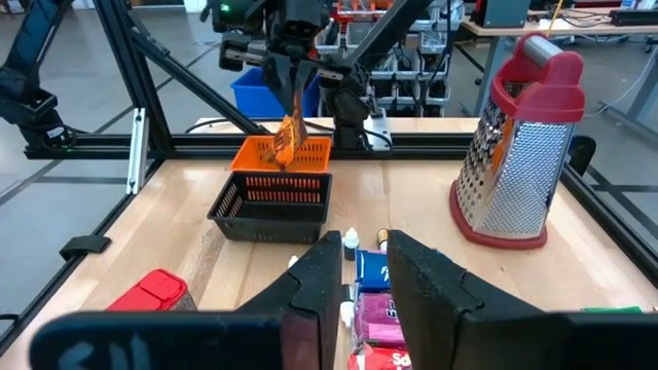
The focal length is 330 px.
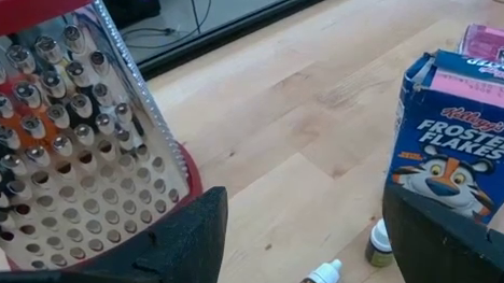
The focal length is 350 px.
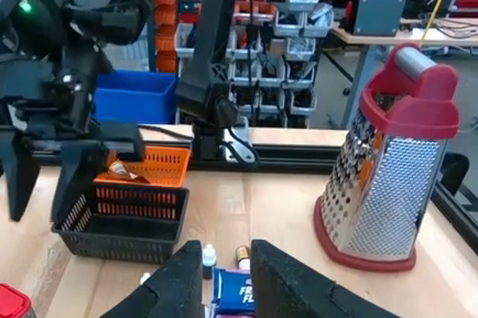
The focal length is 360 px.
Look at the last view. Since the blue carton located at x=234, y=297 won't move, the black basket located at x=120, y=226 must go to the right in the image to meet it.
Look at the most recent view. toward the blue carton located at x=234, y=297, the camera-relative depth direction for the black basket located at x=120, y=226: closer
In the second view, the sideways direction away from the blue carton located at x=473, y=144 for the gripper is left.
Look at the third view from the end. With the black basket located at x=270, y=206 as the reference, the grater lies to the right in the picture.
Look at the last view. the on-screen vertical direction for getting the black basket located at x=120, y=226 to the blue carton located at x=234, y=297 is down
